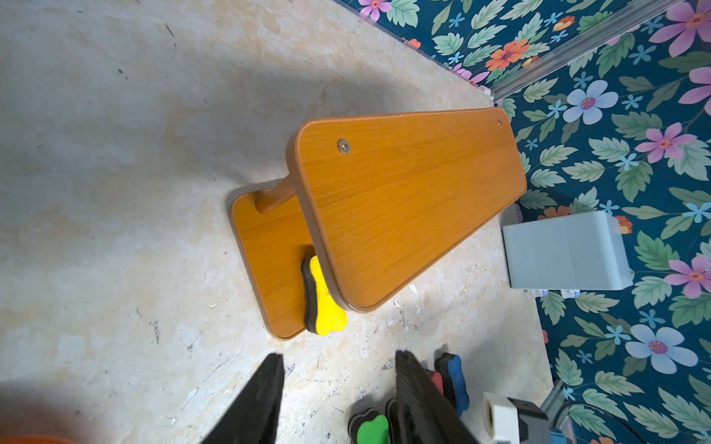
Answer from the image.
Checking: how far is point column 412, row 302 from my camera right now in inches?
14.3 inches
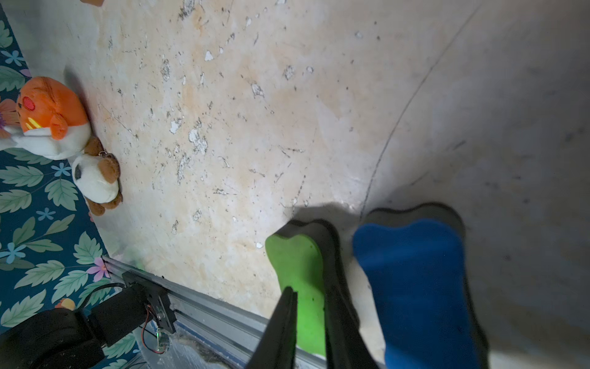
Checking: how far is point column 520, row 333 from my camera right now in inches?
3.0 inches
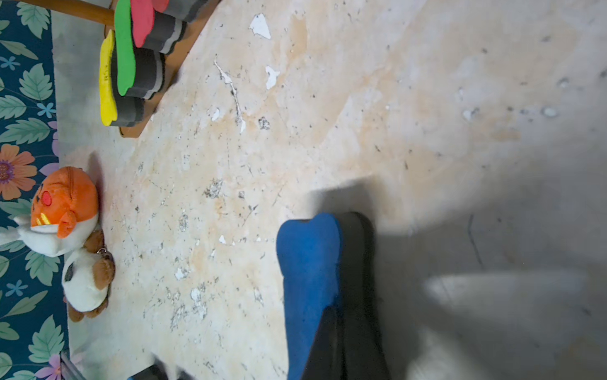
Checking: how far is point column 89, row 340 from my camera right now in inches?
19.0 inches
